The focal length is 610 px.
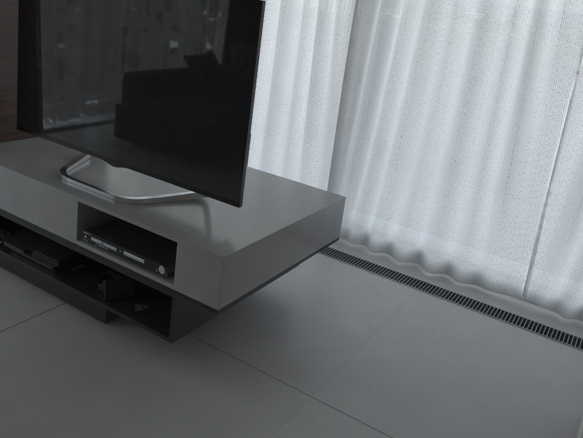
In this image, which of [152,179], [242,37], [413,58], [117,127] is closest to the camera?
[242,37]

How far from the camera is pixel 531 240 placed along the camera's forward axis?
297 cm

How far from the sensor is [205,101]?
209 cm

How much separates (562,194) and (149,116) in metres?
1.89

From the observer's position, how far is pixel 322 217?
8.24 feet

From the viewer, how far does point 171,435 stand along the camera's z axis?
6.32 ft

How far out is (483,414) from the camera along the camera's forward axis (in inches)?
88.3

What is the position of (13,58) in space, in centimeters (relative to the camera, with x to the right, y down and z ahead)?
(-124, -71, 264)

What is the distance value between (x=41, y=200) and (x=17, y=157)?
0.35 metres

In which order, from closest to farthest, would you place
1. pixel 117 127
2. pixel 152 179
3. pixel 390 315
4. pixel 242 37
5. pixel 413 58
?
pixel 242 37
pixel 117 127
pixel 152 179
pixel 390 315
pixel 413 58

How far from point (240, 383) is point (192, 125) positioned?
92 centimetres

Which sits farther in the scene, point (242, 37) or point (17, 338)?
point (17, 338)

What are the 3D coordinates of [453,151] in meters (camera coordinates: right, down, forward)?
(0.79, -0.33, 3.01)

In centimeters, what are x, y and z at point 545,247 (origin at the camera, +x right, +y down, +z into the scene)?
(119, 13, 295)

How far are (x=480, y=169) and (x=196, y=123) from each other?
151 centimetres

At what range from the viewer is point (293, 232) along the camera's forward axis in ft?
7.62

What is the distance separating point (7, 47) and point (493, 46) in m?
2.21

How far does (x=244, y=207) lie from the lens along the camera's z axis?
238 centimetres

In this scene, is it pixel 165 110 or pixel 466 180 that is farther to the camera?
pixel 466 180

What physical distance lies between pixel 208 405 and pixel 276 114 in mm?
1903

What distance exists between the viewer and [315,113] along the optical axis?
3.40 metres

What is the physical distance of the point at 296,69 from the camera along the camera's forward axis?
3.39 metres

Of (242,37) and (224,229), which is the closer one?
(242,37)
